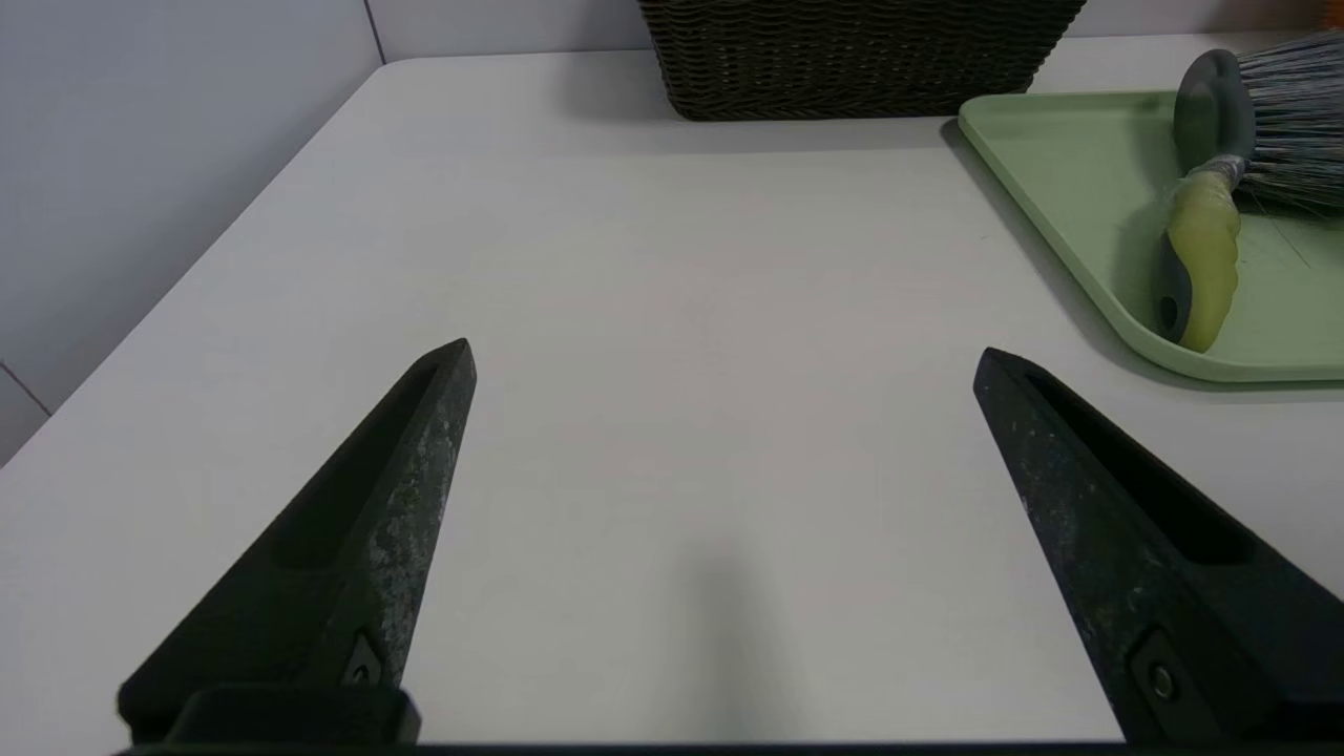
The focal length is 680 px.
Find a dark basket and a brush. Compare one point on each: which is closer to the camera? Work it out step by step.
Dark basket: at (762, 59), depth ~ 41.3 cm
Brush: at (1257, 119), depth ~ 33.3 cm
Compare the depths: 33.3 < 41.3
Closer: brush
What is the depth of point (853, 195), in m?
0.374
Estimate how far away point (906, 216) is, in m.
0.355
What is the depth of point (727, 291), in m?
0.312
